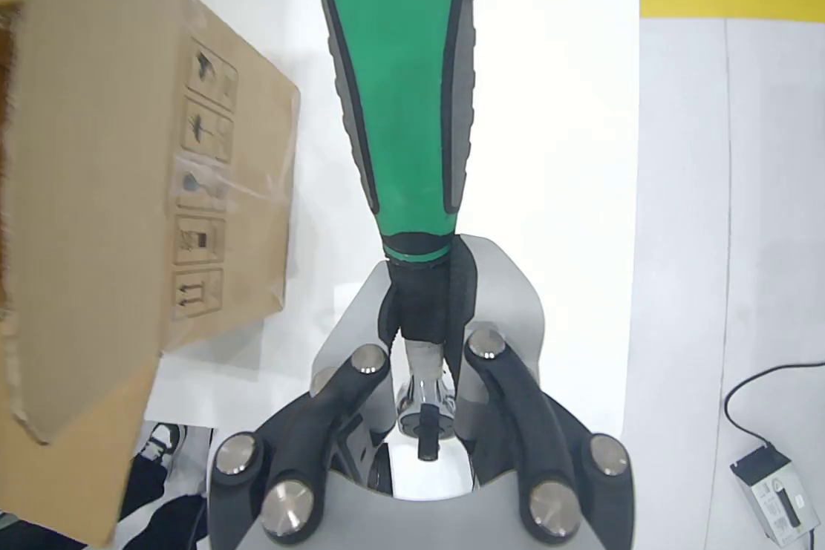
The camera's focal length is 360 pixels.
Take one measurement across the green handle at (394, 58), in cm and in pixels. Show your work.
Physical size ~ 2.6 cm
Opposite edges: (334, 60), (472, 56)
Size in pixels = sqrt((472 - 334)**2 + (60 - 56)**2) = 138 px
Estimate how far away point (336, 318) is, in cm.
38.7
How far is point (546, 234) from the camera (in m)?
0.360
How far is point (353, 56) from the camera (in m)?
0.064
